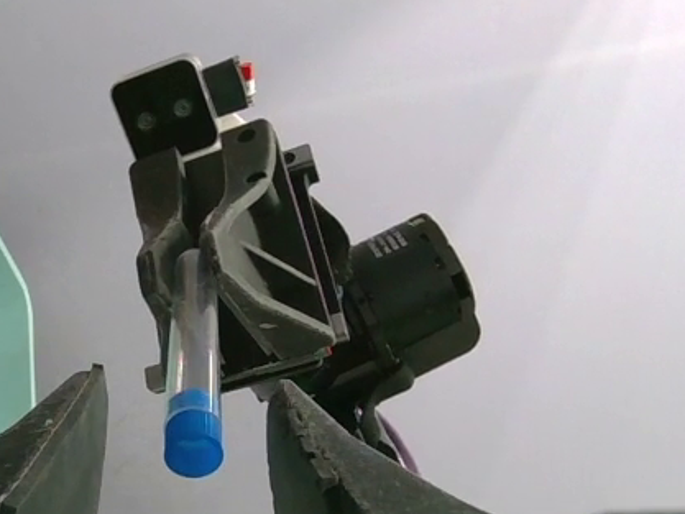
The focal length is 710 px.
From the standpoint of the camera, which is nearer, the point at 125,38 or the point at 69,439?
the point at 69,439

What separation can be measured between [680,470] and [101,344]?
0.656m

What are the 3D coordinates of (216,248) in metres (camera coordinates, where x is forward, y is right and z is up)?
(0.192, -0.035, 0.002)

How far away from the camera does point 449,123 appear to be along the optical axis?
0.827 meters

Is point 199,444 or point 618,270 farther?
point 618,270

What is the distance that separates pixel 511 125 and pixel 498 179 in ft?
0.199

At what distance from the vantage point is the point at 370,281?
348 millimetres

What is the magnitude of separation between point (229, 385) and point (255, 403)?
52.1 centimetres

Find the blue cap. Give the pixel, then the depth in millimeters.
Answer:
[194,442], 139 millimeters

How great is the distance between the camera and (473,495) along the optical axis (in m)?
0.803

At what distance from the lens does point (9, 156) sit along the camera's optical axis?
28.76 inches

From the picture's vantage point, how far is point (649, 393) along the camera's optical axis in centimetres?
85.2

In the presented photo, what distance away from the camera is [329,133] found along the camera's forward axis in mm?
802

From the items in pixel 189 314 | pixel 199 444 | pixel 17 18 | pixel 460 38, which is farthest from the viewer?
pixel 460 38

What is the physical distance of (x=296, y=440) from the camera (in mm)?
109

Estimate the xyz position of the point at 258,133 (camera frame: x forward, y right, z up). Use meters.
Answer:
(0.285, -0.034, 0.049)

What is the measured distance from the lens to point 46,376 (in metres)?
0.727

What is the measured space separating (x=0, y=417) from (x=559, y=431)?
591mm
